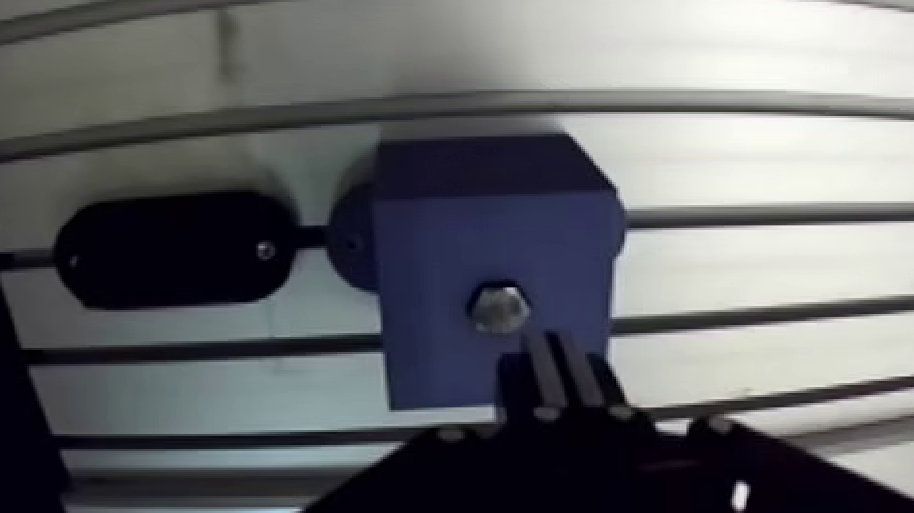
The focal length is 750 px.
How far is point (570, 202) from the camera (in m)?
0.219
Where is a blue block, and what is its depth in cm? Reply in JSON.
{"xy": [483, 250], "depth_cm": 22.5}
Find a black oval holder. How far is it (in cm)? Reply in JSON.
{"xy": [173, 250], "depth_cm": 28.5}
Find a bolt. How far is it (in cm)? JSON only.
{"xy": [498, 304], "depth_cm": 23.1}
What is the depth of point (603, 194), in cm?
21.8
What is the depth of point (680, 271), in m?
0.308
